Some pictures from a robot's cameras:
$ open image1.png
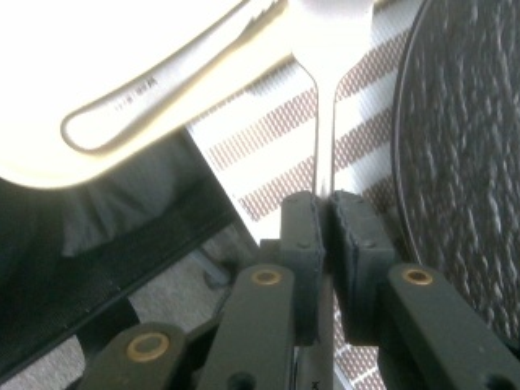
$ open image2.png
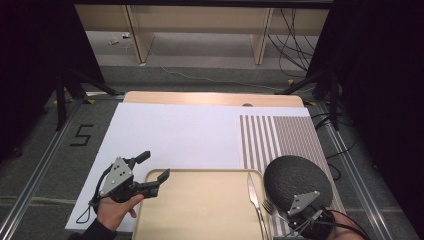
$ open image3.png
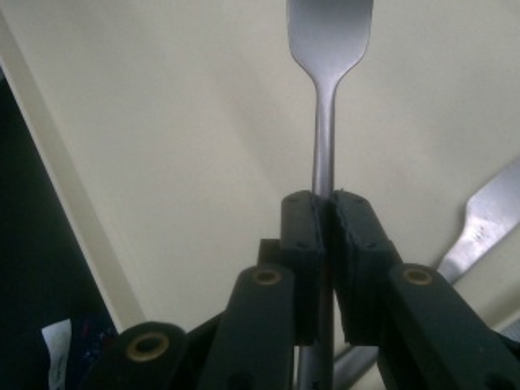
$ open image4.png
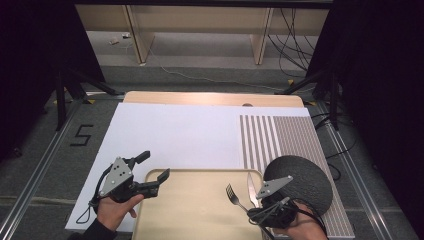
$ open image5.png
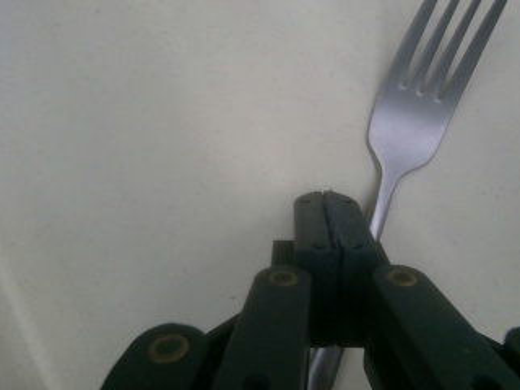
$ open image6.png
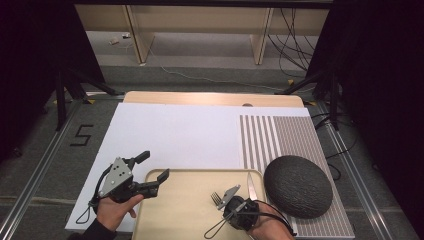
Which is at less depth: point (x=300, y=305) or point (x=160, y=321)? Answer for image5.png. Point (x=300, y=305) is closer to the camera.
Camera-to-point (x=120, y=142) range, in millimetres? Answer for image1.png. Roughly 135 mm from the viewpoint.
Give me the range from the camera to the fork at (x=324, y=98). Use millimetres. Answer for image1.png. 91 mm from the camera.
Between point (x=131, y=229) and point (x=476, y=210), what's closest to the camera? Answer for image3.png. Point (x=476, y=210).
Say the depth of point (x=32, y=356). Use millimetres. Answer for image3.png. I'd estimate 195 mm.
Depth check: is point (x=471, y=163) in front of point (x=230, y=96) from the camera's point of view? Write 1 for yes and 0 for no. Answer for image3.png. 1
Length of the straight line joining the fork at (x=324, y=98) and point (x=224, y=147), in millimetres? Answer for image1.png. It comes to 54 mm.
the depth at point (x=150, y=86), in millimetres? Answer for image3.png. I'd estimate 213 mm.
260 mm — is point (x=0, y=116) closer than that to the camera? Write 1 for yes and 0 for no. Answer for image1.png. 1
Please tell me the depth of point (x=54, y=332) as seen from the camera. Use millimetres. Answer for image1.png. Roughly 282 mm.
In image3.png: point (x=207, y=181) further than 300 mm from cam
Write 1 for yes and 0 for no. 0
